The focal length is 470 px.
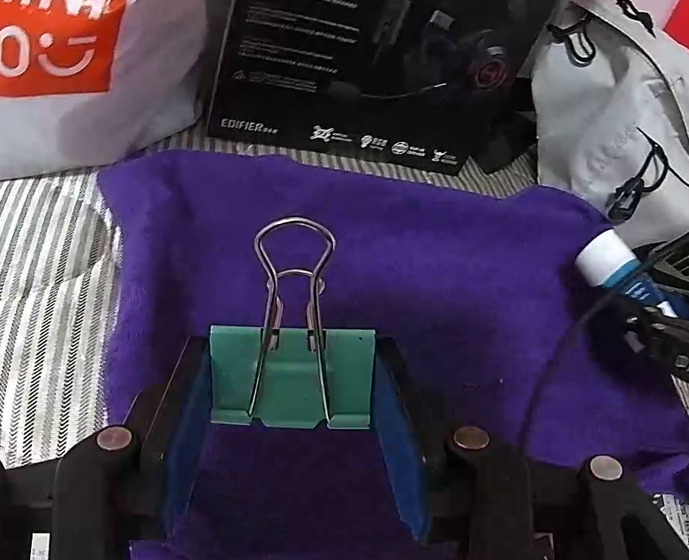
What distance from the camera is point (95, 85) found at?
181 millimetres

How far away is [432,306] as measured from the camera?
0.895 feet

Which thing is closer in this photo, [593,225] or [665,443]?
[665,443]

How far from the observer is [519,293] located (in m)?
0.307

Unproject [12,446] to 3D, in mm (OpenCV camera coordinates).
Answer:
(-137, 76, 151)

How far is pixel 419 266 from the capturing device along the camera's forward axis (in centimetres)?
28.9

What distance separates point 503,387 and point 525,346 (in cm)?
3.8

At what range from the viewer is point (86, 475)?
0.065 m

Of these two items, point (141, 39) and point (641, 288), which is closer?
point (141, 39)

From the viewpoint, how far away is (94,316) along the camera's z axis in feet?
0.658

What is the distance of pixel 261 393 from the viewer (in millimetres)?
112

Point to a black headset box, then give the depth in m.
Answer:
(397, 9), 0.248 m

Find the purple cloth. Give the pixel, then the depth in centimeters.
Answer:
[412,251], 29.3 centimeters

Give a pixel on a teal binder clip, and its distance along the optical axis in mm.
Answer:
(294, 380), 112 mm

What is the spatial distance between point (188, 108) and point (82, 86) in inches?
4.20

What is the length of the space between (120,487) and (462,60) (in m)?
0.311

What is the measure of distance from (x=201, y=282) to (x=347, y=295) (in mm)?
80

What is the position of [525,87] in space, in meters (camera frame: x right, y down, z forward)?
(0.184, -0.184, 0.409)

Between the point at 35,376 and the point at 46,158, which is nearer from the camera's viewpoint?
the point at 35,376

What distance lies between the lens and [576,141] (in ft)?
1.096
